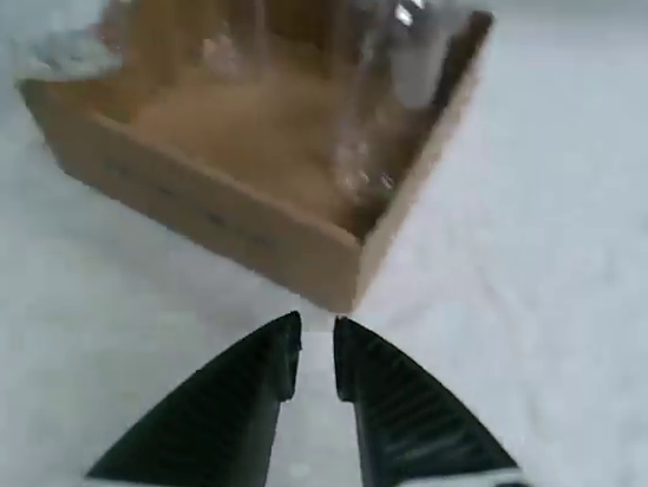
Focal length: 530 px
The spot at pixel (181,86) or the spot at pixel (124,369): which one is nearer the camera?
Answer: spot at pixel (124,369)
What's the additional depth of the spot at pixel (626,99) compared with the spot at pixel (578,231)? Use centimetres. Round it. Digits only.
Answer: 5
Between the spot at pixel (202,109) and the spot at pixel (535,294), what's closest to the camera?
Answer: spot at pixel (535,294)
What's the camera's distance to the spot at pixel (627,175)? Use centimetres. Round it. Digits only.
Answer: 28
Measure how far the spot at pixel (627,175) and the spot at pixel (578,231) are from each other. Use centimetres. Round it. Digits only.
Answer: 5
